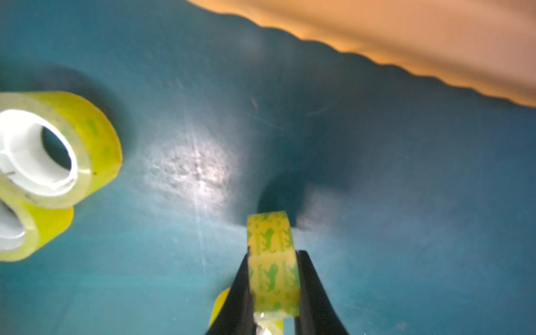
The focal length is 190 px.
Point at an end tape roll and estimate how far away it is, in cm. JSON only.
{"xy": [272, 262], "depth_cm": 7.1}
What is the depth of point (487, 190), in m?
0.103
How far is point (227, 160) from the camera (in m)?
0.098
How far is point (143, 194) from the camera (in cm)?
10.4
